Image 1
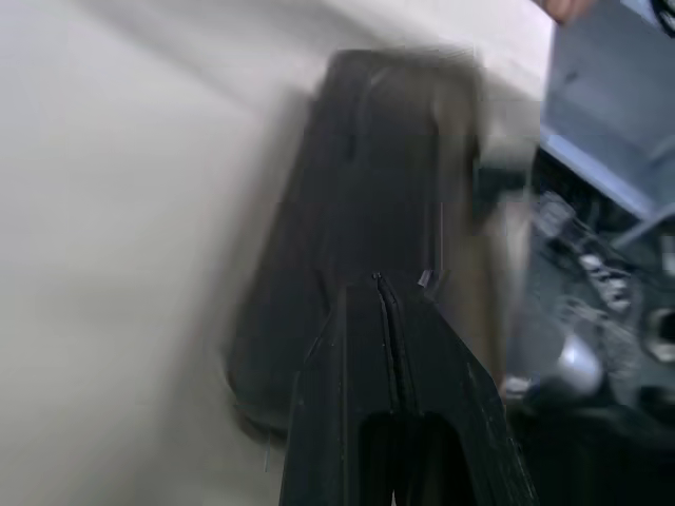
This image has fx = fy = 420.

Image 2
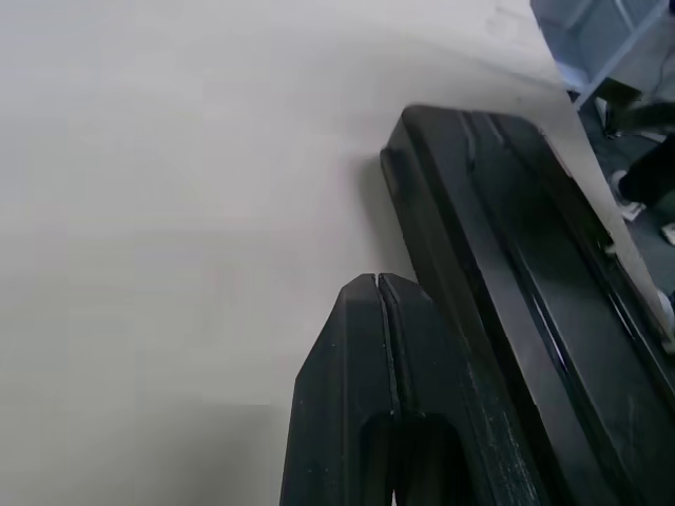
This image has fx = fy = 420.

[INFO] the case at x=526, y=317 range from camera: 13.1 cm
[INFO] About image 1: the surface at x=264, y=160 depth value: 19.2 cm
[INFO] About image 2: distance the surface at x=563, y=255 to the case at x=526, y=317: 4.0 cm
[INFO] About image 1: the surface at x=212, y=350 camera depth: 13.7 cm
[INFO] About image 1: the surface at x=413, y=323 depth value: 7.0 cm
